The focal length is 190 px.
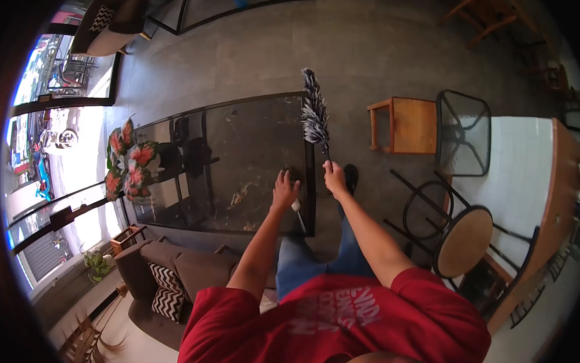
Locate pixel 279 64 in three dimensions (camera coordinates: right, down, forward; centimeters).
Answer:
(-8.4, -81.4, 118.3)

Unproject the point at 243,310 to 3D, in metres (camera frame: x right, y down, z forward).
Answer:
(-0.084, 0.223, 0.276)

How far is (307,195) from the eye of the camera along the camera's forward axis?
84.6cm

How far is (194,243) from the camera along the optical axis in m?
1.550

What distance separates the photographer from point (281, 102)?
75.0 cm

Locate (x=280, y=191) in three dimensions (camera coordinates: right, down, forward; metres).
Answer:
(-0.035, 0.035, 0.690)

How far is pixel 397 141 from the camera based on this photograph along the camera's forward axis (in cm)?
78.2

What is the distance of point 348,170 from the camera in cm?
121.3

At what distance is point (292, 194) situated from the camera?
685 mm

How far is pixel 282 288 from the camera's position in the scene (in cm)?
58.6

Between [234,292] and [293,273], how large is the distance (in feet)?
1.163

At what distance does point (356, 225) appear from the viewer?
49.4cm

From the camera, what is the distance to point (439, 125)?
0.685 metres

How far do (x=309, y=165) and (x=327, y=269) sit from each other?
1.375 feet
